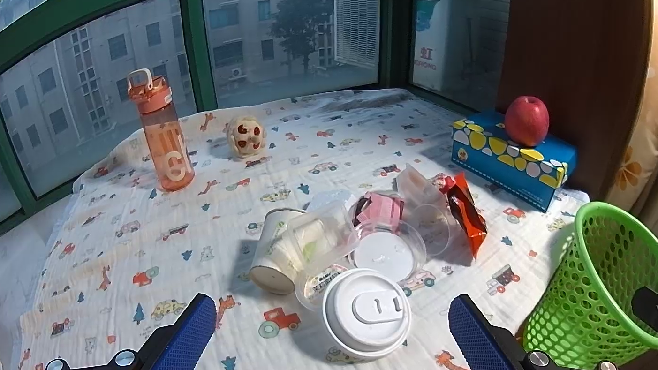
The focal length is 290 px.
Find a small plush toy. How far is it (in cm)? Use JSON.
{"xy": [245, 133], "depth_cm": 53.5}
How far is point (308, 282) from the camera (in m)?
0.30
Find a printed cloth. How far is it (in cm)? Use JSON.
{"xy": [133, 252], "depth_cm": 36.9}
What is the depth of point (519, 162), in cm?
39.7
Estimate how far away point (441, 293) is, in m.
0.30
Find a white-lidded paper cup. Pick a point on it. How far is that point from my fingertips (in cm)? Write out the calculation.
Where the fingertips would meet: at (332, 290), depth: about 13.1 cm
White-lidded paper cup: at (274, 268), depth: about 28.4 cm
Forward = object depth - fingertip depth = 28.4 - 13.1 = 15.3 cm
Right of the fingertips: about -5.9 cm
Down from the fingertips: about 1.9 cm
Straight-line distance = sqrt(forward^2 + right^2 + down^2) = sqrt(15.3^2 + (-5.9)^2 + 1.9^2) = 16.5 cm
